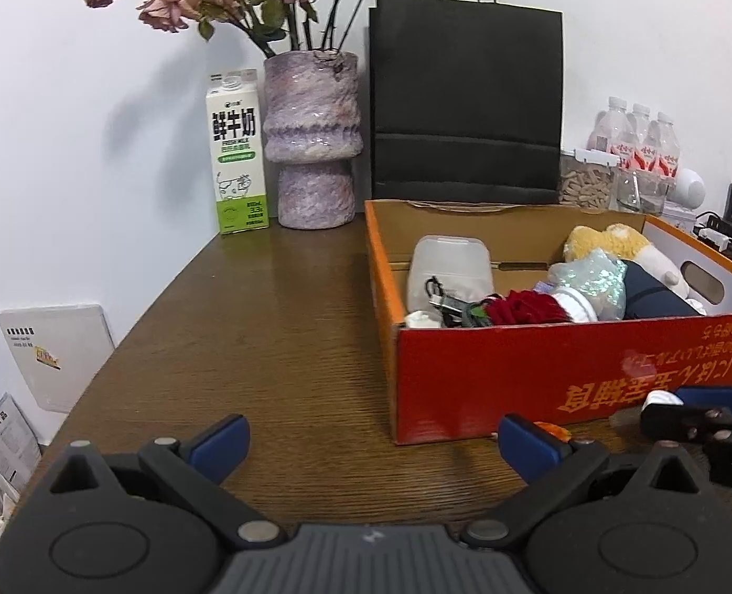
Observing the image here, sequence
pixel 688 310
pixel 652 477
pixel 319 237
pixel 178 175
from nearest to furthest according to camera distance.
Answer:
1. pixel 652 477
2. pixel 688 310
3. pixel 319 237
4. pixel 178 175

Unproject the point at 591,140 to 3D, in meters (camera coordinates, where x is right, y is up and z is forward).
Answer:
(0.390, 0.280, 0.562)

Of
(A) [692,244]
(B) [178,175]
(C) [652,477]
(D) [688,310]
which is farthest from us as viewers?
(B) [178,175]

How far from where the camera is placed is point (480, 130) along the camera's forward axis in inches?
18.48

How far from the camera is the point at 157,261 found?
0.665 meters

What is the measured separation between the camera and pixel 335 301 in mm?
339

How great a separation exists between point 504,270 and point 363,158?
0.924ft

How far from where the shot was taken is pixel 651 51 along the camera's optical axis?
1.554ft

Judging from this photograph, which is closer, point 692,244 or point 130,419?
point 130,419

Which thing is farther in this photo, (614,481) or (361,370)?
(361,370)

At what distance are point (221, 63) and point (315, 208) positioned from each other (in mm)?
307

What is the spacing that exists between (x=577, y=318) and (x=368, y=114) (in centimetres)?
45.1

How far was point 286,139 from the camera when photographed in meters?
0.466

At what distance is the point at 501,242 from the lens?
381mm

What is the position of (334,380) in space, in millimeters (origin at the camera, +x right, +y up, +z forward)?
(-20, -52, 243)

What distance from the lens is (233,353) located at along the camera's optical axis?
0.893 ft

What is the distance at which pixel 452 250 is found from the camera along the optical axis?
31.6cm

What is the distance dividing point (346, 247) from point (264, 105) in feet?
0.825

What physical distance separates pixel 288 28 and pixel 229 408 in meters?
0.440

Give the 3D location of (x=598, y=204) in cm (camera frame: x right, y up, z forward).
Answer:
(35.3, 14.7, 51.3)

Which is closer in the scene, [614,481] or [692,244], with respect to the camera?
[614,481]

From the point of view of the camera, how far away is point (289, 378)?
0.246 metres

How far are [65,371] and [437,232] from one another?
3.152 ft
